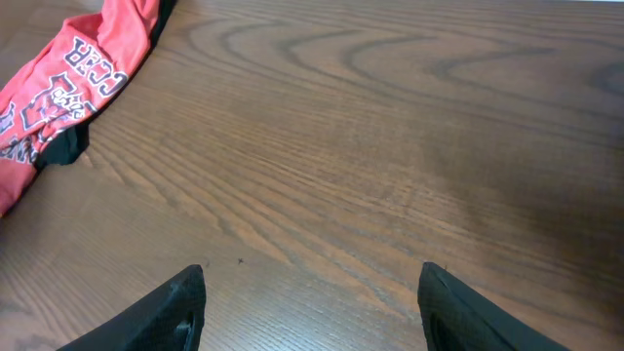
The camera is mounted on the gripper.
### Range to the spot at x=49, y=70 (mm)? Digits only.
513

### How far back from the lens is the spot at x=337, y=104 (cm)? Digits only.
35.7

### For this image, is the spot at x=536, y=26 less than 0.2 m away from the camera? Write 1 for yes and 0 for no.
0

